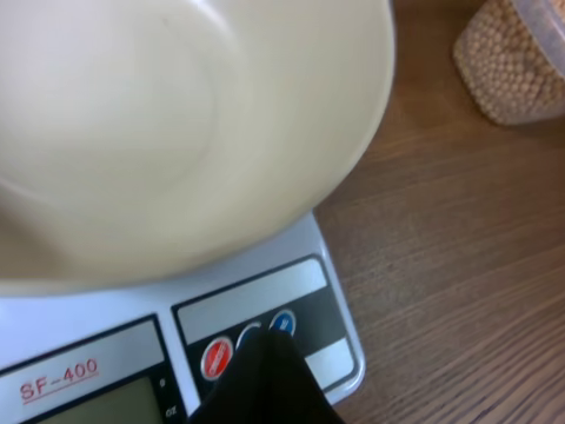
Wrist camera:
point [81, 368] camera range (inches): 5
point [192, 280] depth value (inches): 6
camera range to the scale located at [263, 283] (inches): 6
point-to-point distance the scale located at [263, 283]–point [440, 230] (inches): 5
distance camera to point [506, 120] (inches): 11
est. distance point [385, 153] to point [81, 368] (inches): 8
nearer to lens (point [440, 230] / point [91, 324]): point [91, 324]
point [385, 153] depth (from camera) (inches): 9
